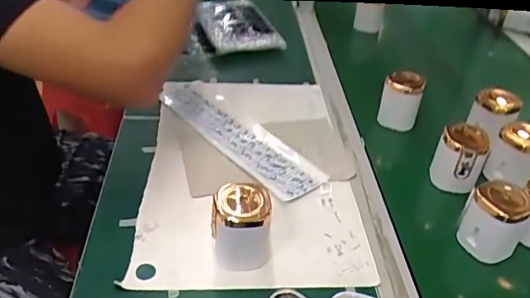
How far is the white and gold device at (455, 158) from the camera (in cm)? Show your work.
Opposite edges: (472, 124), (446, 192)
Physical size ≈ 9.0 cm
Size in pixels = sqrt((472 - 446)^2 + (192 - 124)^2) = 73 px
Focal length ≈ 490 px
Distance = focal length * physical size / size in pixels = 490 * 9.0 / 73 = 60.4 cm
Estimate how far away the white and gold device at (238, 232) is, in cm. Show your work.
Opposite edges: (241, 182), (241, 271)
Physical size ≈ 8.9 cm
Size in pixels = 271 - 182 = 89 px
Distance = focal length * physical size / size in pixels = 490 * 8.9 / 89 = 49.0 cm
